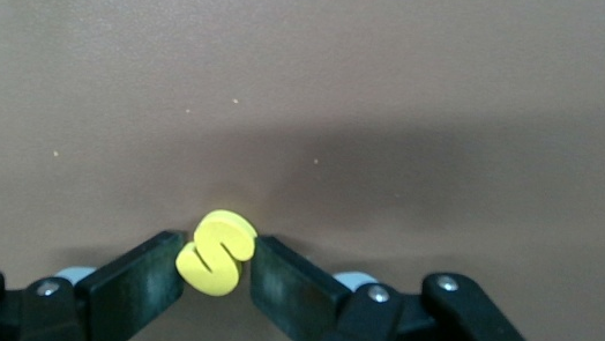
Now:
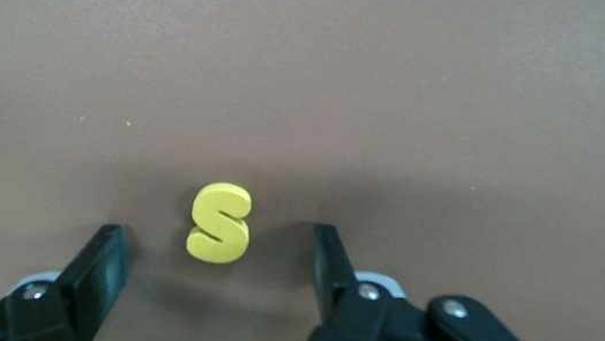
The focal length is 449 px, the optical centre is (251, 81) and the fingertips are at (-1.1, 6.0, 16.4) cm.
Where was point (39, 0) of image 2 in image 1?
[108, 8]
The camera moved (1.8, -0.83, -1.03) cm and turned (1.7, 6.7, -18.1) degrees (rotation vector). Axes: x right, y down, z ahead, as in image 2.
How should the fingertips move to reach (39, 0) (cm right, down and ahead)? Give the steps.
Match in image 1: (108, 8)
Lens distortion: small
Without the rotation = (108, 8) rotated by (-1.7, -6.7, 18.1) degrees = (79, -32)
Shift in x = 79 - 39 = 40 px
Pixels from centre = 79 - 251 = -172 px
Depth = (focal length · move right - pixels from centre · move ahead) / shift = (449 · 1.8 - (-172) · (-1.03)) / 40 = (808.2 - 177.16) / 40 = 631.04 / 40 = 15.8 cm
Right of the camera = (x - centre x) · depth / focal length = (39 - 251) · 15.8 / 449 = -7.5 cm
Down from the camera = (y - centre y) · depth / focal length = (0 - 81) · 15.8 / 449 = -2.9 cm
From the fingertips = (right, down, depth) - fingertips = (-7.5, -2.9, 15.8) - (-1.1, 6.0, 16.4) = (-6.4, -8.9, -0.6) cm
Would the fingertips close on that exact spot? no
